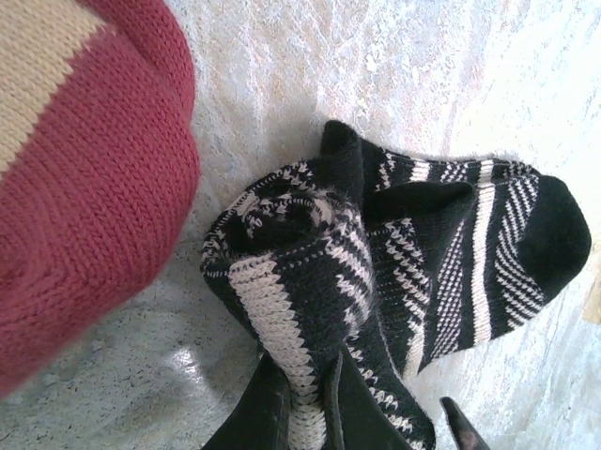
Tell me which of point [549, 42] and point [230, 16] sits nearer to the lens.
point [230, 16]
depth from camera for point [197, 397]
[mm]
105 mm
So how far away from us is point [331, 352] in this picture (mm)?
77 mm
